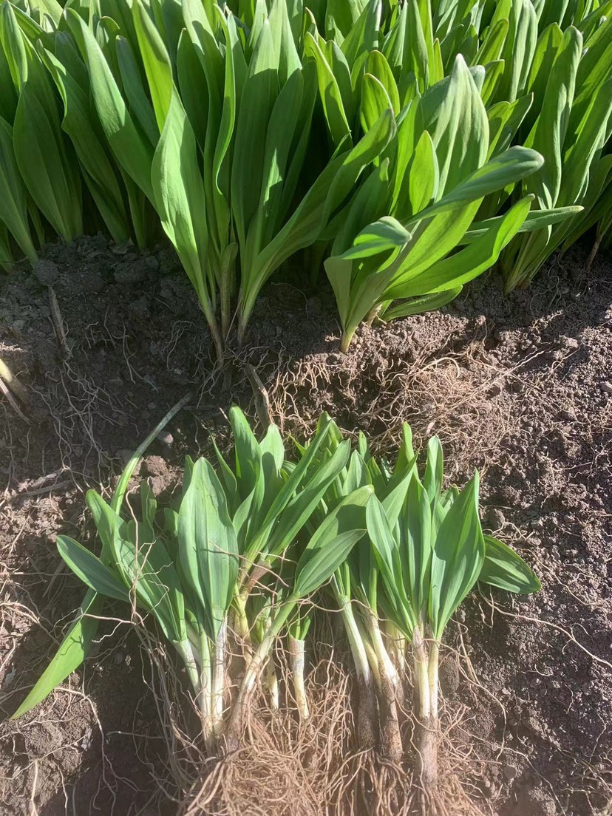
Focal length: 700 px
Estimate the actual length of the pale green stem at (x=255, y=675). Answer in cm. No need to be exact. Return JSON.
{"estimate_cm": 13}
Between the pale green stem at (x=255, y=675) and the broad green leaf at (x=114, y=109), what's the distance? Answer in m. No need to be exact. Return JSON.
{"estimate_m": 0.46}
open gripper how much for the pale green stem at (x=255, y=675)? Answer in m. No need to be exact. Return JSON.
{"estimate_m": 0.01}
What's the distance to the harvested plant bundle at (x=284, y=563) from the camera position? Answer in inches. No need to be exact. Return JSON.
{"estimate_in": 23}
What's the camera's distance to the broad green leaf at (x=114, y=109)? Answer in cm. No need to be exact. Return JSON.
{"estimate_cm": 55}
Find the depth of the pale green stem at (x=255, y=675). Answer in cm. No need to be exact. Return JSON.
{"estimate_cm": 55}
